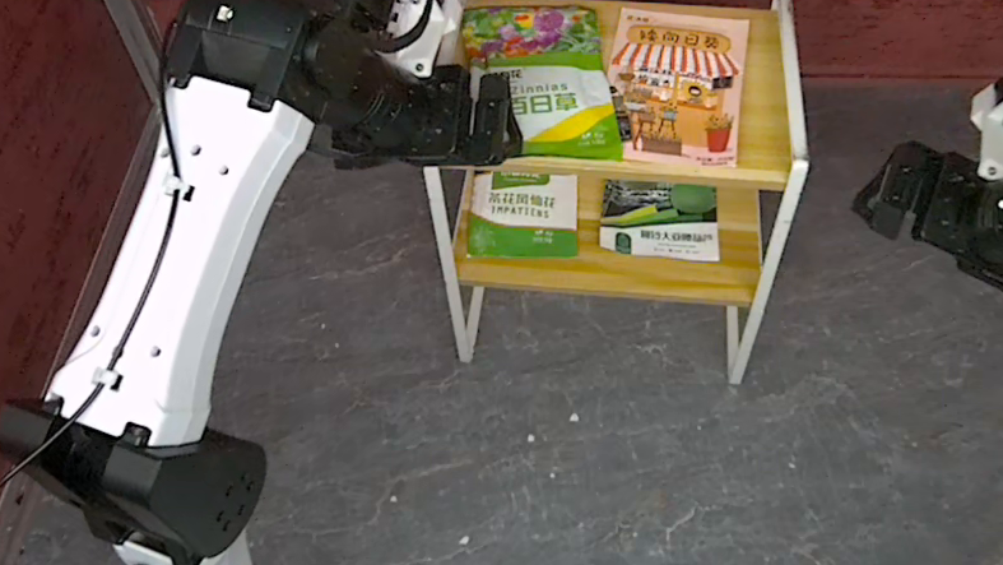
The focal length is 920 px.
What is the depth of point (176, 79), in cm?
47.7
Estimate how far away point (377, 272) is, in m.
1.044
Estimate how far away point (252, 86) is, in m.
0.469
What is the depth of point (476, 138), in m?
0.643
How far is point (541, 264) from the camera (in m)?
0.852
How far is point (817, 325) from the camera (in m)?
1.007
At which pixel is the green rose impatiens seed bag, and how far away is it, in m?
(518, 212), 0.892 m
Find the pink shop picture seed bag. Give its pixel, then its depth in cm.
(682, 72), 77.5 cm
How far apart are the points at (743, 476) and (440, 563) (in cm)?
30.1
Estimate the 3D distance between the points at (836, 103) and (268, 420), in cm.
80.2
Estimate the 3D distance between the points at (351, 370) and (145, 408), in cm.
53.7
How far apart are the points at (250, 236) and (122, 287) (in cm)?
6.6
